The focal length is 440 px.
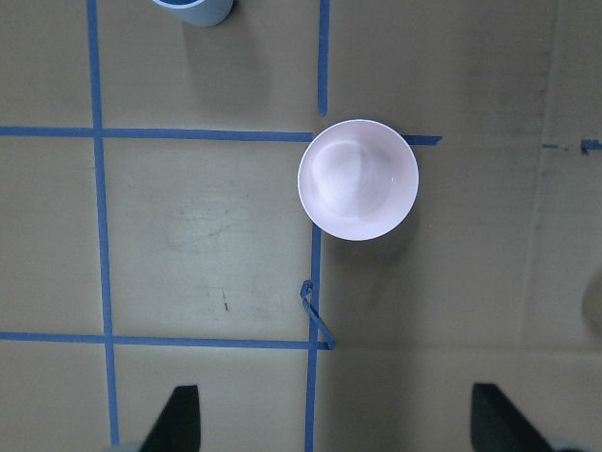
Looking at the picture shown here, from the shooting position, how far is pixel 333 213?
0.480 metres

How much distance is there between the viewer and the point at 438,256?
1.625 ft

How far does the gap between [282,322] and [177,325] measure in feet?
0.404

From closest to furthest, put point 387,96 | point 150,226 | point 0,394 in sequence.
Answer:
point 387,96 < point 150,226 < point 0,394

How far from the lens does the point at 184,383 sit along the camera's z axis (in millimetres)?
532

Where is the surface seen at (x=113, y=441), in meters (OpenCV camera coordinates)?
(-0.232, 0.267, 0.549)

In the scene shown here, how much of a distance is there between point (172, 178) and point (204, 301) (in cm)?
14.4

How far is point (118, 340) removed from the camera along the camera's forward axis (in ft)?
1.717

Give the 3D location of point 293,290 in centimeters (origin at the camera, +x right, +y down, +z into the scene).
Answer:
(-0.9, 7.4, 50.7)

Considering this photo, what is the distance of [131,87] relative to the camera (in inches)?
18.47

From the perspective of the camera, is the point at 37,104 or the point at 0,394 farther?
the point at 0,394

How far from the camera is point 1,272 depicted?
0.510 meters

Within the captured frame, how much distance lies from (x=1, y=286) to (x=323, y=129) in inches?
16.14

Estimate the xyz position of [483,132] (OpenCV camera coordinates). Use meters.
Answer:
(0.193, -0.099, 0.469)

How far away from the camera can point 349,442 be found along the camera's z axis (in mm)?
543

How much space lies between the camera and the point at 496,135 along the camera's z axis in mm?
469

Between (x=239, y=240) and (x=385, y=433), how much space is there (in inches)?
11.62

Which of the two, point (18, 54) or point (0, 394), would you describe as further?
point (0, 394)

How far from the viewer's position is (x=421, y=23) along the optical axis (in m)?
0.450

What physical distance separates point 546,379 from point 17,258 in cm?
63.0

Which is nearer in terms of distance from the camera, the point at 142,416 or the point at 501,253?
the point at 501,253

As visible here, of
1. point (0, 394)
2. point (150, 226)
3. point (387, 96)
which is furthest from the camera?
point (0, 394)

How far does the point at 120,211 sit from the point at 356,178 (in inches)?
10.36
